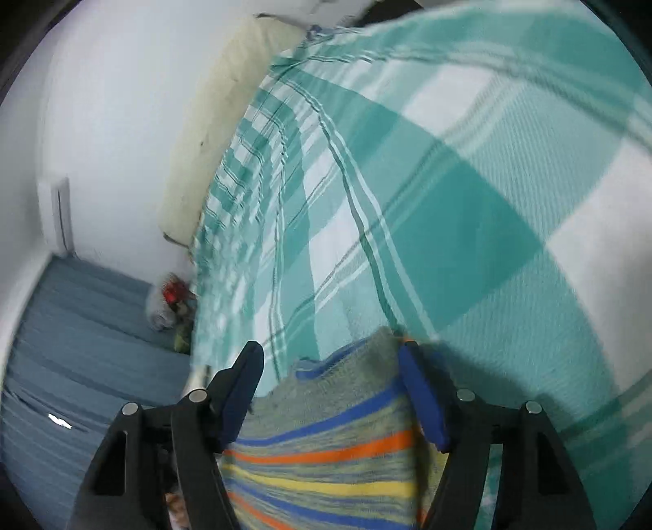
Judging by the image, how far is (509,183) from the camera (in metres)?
0.107

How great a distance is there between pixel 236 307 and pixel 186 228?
1.305 meters

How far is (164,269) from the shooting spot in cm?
202.3

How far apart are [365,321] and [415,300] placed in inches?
1.94

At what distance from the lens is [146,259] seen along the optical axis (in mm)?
1880

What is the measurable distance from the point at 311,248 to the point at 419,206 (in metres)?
0.176

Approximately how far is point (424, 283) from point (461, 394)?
87mm

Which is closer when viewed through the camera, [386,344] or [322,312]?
[386,344]

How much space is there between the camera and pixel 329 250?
0.907 feet

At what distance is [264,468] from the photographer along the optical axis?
0.241m

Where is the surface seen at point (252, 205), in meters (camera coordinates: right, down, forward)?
(-0.278, -0.265, 0.851)

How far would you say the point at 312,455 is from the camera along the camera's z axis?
0.582 ft

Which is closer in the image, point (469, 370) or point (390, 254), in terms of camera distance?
point (469, 370)

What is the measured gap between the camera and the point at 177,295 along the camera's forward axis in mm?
2079

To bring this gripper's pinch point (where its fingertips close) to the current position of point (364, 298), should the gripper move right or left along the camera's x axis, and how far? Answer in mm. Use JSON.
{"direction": "right", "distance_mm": 27}

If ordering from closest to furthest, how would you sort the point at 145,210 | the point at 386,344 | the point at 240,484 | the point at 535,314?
the point at 535,314
the point at 386,344
the point at 240,484
the point at 145,210

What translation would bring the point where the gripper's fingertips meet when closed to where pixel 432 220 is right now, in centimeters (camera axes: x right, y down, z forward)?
(6.8, -7.6, 2.5)

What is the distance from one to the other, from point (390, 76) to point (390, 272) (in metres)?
0.298

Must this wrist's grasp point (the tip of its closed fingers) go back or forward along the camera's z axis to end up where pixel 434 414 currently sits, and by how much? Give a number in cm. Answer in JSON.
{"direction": "back", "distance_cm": 6.0}

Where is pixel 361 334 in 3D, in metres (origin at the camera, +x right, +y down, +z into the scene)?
(0.025, 0.042, 0.188)

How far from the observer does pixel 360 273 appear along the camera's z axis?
0.213 meters

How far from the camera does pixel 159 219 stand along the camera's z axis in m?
1.496

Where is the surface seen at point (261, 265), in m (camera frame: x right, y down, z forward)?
(-0.139, -0.028, 0.502)

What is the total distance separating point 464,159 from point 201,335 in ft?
4.242

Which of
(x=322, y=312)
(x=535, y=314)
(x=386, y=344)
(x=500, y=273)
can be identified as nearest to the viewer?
(x=535, y=314)

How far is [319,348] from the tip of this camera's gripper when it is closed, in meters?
0.108

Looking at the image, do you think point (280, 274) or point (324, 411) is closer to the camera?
point (324, 411)
